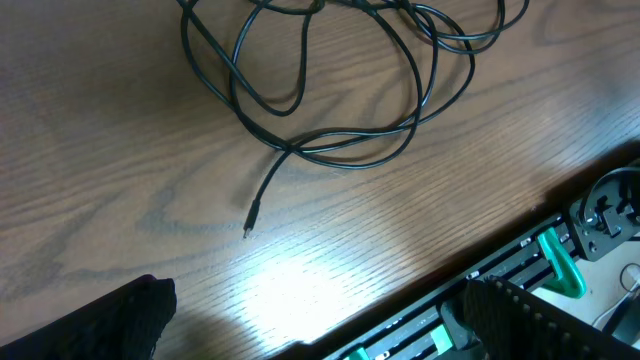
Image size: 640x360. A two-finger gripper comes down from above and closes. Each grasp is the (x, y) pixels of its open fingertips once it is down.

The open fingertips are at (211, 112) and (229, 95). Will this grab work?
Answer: No

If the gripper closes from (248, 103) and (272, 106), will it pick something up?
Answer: No

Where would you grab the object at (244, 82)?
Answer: [[251, 112], [269, 96]]

